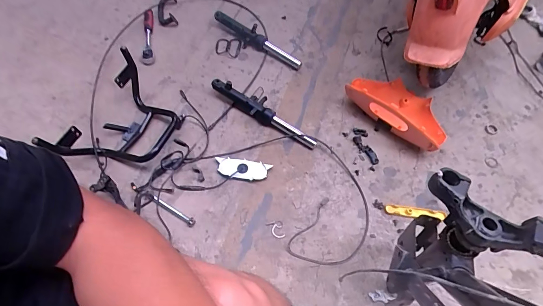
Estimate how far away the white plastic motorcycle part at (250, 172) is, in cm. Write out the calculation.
Edge pixels: (215, 157), (272, 167)
Real span ≈ 15.8 cm
Apparent span = √((272 − 215)² + (167 − 157)²) = 58 px
Focal length ≈ 310 px
Depth = focal length × real span / apparent span = 310 × 15.8 / 58 = 84.4 cm
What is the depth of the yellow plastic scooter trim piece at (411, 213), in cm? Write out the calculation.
Edge pixels: (384, 208), (446, 217)
Real span ≈ 16.4 cm
Apparent span = √((446 − 384)² + (217 − 208)²) = 63 px
Depth = focal length × real span / apparent span = 310 × 16.4 / 63 = 80.7 cm
